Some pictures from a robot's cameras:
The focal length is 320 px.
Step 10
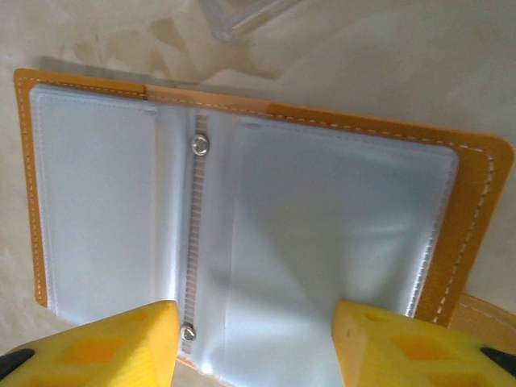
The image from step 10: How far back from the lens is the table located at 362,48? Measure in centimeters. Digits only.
7.9
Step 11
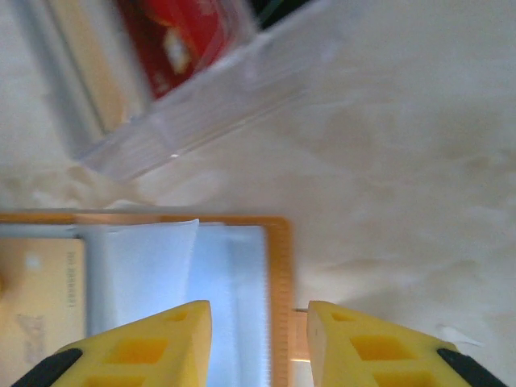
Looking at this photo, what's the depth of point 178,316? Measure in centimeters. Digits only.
8.0
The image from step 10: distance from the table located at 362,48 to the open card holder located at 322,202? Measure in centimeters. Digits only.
4.0
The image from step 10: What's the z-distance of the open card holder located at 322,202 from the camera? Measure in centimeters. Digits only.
8.5
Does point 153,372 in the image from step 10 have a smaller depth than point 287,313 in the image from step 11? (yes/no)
Yes.
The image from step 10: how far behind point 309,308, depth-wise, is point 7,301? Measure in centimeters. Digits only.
8.5
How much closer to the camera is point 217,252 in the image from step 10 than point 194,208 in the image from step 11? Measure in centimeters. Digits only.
4.0
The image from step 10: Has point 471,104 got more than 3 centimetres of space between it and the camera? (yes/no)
Yes.
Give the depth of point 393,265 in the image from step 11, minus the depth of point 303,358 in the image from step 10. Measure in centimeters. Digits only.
3.1
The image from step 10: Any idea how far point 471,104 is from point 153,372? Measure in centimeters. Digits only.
9.6
